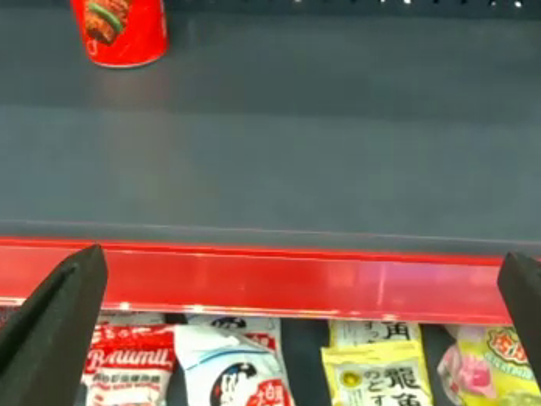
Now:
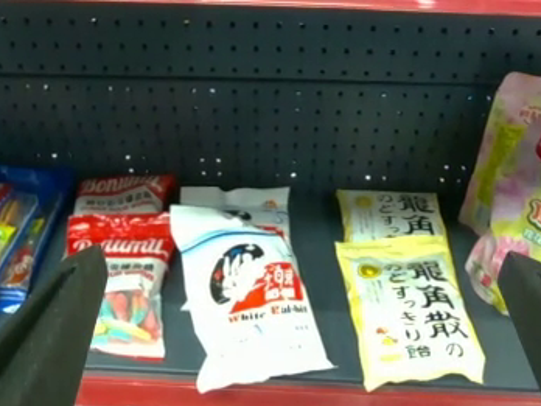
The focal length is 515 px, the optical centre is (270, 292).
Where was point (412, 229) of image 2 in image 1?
[390, 334]
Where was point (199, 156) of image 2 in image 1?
hidden
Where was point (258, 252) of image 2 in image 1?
[252, 371]
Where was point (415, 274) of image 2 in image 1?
[391, 382]
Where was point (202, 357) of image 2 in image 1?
out of view
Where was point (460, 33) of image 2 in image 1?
hidden
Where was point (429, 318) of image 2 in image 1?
out of view
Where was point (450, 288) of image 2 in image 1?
[422, 395]
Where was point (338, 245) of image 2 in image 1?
[323, 350]
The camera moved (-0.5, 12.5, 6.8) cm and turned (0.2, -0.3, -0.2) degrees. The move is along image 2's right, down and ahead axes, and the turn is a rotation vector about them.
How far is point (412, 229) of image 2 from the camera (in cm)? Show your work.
Match in image 1: (390, 334)
Lens distortion: small
With the camera's turn undone = (390, 334) rotated by (-0.2, 0.3, 0.2) degrees = (393, 336)
Disparity in y = 336 - 229 = 107 px
Pixels from centre = 336 - 292 = 44 px
Depth = (focal length · move down - pixels from centre · move ahead) / disparity = (515 · 12.5 - 44 · 6.8) / 107 = (6437.5 - 299.2) / 107 = 6138.3 / 107 = 57.4 cm
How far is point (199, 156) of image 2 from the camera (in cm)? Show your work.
Match in image 1: hidden, so can't triangulate
Depth ≈ 60.2 cm
